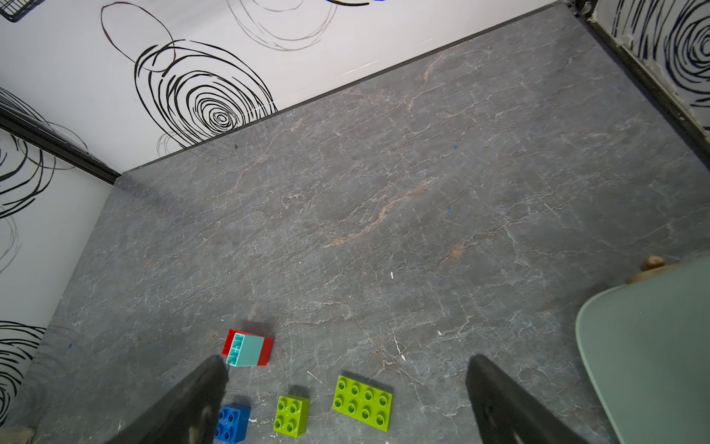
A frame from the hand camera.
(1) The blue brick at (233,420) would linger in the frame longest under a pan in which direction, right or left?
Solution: left
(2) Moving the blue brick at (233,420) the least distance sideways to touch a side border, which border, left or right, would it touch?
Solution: left
